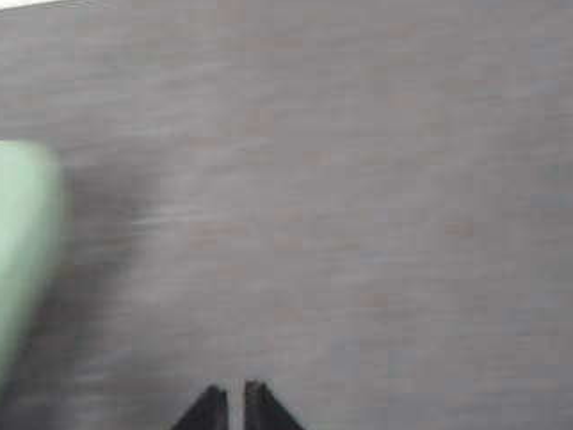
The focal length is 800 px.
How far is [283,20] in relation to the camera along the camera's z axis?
583 mm

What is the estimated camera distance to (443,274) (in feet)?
1.060

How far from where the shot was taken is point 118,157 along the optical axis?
0.447 metres

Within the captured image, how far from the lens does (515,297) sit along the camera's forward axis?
12.07 inches

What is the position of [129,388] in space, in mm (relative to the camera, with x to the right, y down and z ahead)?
(-58, 65, 294)

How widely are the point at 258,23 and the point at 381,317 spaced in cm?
33.4

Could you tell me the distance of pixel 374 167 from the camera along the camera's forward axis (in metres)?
0.396

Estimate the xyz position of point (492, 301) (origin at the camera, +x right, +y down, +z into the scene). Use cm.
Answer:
(7.7, 3.2, 30.7)

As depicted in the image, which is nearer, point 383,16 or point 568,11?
point 568,11

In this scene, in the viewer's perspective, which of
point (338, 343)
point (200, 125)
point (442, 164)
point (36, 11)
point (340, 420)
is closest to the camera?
point (340, 420)

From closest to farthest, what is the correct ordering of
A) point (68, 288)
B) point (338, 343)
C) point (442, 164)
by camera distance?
point (338, 343)
point (68, 288)
point (442, 164)

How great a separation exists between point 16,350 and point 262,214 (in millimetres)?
127

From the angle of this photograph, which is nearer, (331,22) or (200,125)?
(200,125)

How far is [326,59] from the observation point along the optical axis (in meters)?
0.514

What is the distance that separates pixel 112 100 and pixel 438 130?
214 mm

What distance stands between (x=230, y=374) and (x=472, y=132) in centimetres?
19.2

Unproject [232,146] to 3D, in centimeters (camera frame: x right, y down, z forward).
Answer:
(-3.0, -3.8, 43.7)

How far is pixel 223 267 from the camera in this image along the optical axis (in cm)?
34.7

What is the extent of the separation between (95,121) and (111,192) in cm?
9.4

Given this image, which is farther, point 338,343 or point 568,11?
point 568,11

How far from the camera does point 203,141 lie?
0.446 meters

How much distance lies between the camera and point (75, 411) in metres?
0.288

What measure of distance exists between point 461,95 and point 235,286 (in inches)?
7.38
